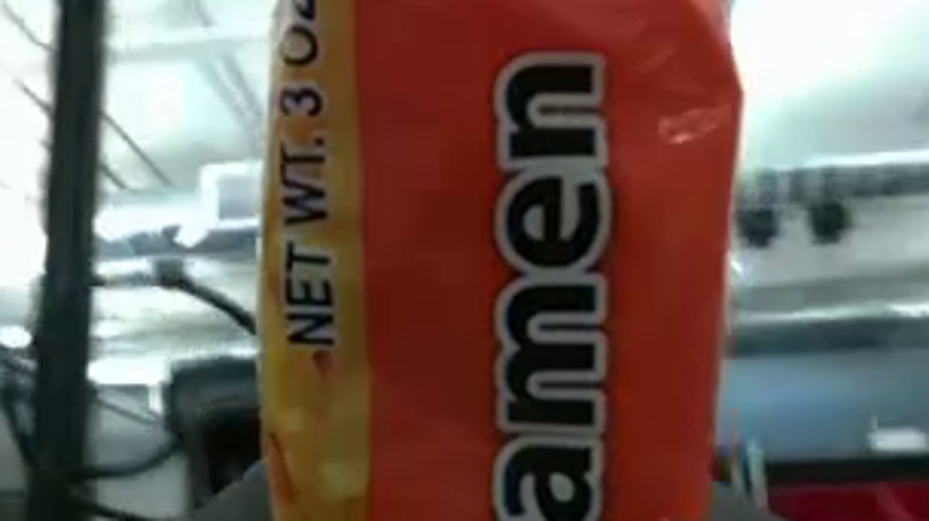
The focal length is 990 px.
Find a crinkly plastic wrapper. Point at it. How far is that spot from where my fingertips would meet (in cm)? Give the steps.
Where the fingertips would meet: at (440, 471), depth ≈ 10.9 cm
Crinkly plastic wrapper: at (494, 330), depth ≈ 6.8 cm
Ahead = object depth - fingertip depth = 6.8 - 10.9 = -4.1 cm
Right of the fingertips ≈ 0.0 cm
Down from the fingertips ≈ -1.7 cm
Straight-line distance = √(ahead² + right² + down²) = √((-4.1)² + 0.0² + (-1.7)²) = 4.4 cm
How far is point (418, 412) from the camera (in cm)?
7.0
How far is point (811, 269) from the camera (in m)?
4.808
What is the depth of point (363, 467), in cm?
7.0
